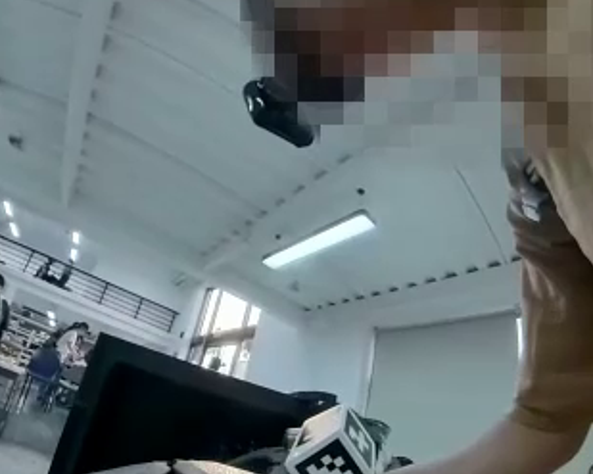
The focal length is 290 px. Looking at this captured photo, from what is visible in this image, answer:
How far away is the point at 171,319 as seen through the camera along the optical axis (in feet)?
16.609

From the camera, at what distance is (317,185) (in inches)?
99.48

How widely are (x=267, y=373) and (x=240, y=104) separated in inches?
155.50

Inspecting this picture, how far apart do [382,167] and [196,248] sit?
93.27 inches

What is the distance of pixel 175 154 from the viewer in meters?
2.402

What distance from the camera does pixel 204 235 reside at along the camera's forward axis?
337.1 centimetres

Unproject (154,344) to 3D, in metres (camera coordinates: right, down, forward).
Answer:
(-2.615, 2.025, 4.757)

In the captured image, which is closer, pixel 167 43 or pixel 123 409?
pixel 123 409

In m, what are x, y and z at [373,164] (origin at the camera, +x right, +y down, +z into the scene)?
(0.544, -0.510, 2.194)

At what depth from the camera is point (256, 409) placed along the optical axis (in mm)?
410

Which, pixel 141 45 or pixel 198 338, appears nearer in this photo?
pixel 141 45

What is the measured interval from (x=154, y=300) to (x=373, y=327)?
3.736m

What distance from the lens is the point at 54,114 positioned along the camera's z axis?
1.933 meters

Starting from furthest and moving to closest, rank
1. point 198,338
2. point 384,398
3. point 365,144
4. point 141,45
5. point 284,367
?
point 198,338 > point 284,367 > point 384,398 > point 365,144 > point 141,45

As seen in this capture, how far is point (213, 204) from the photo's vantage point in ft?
9.516

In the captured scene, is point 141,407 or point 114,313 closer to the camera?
point 141,407

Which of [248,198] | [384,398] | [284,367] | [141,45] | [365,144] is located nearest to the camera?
[141,45]

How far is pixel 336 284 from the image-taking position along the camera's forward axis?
12.787 feet

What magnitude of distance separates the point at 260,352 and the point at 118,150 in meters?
3.889

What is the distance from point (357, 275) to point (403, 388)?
1459mm

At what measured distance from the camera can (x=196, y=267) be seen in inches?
139.78

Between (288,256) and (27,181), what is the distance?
302.8 cm

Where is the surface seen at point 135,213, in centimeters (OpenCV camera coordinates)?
(-185.1, -35.1, 310.3)
